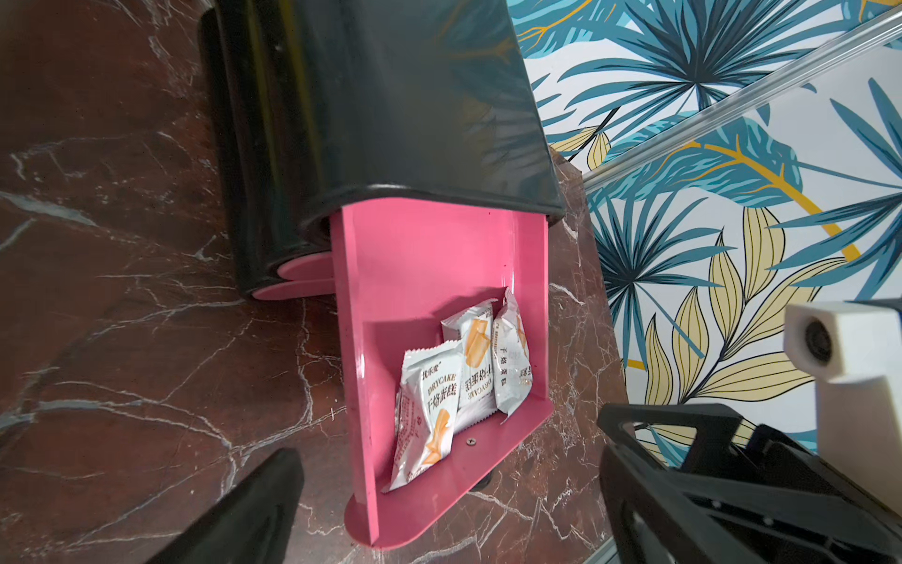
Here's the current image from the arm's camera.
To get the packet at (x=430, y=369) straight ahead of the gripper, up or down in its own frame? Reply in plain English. For pointing at the packet at (x=430, y=369), the required vertical shift in the gripper's frame is down.
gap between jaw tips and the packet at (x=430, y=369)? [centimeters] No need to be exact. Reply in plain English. The gap from the gripper tips to the packet at (x=430, y=369) is around 8 cm.
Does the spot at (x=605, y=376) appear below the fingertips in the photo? No.
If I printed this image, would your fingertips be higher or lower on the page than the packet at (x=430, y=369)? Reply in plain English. The fingertips are lower in the image.
